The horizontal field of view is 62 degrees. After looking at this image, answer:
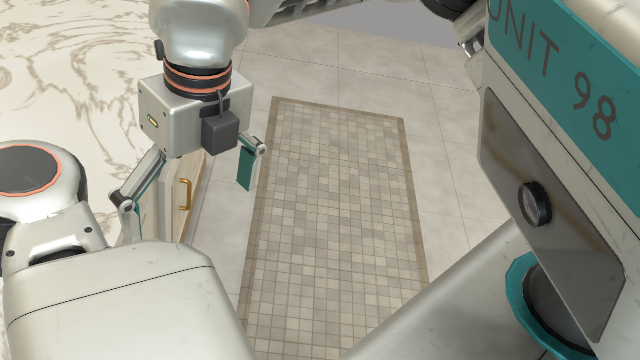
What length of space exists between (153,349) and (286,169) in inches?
86.90

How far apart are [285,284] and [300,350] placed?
0.281 metres

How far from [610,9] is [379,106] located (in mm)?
2974

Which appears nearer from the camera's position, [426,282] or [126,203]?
[126,203]

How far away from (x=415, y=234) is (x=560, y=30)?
2.225m

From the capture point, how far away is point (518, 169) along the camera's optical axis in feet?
0.947

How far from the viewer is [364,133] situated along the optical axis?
288.0cm

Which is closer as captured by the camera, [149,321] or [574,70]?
[574,70]

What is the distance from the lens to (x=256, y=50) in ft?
10.967

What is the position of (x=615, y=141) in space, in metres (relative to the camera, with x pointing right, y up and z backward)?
(0.107, 0.014, -0.193)

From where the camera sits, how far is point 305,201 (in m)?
2.409

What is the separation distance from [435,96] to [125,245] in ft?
10.202

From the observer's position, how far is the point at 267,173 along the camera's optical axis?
250.8 cm

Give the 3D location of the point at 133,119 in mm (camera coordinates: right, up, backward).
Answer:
(-428, 139, -1226)

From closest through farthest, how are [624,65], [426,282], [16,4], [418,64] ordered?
[624,65] < [16,4] < [426,282] < [418,64]

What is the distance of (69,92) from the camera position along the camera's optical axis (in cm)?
125.6

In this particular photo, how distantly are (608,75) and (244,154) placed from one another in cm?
49.8

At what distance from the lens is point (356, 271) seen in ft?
7.098

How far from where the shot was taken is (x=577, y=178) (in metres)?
0.230

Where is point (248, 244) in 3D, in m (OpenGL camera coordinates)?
(-0.290, -0.262, -2.170)

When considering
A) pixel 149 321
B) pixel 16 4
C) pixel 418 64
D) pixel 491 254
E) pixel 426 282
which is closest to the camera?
pixel 149 321

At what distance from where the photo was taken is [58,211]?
0.419 meters

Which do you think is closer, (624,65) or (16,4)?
(624,65)
